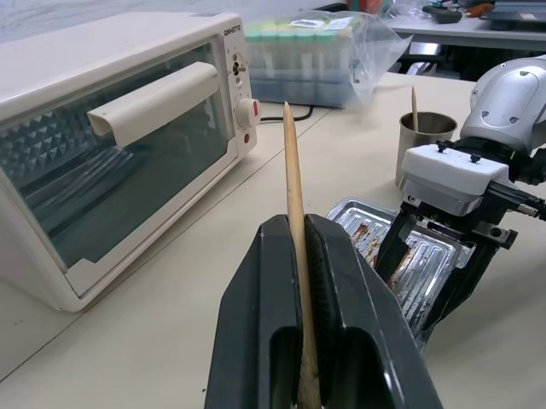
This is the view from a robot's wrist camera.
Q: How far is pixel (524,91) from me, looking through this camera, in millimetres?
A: 234
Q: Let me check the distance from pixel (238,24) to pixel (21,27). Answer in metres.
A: 0.402
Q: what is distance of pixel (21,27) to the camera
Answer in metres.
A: 0.532
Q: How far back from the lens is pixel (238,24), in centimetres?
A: 37.6
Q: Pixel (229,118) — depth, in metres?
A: 0.423
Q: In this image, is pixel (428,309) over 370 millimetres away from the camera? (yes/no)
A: no
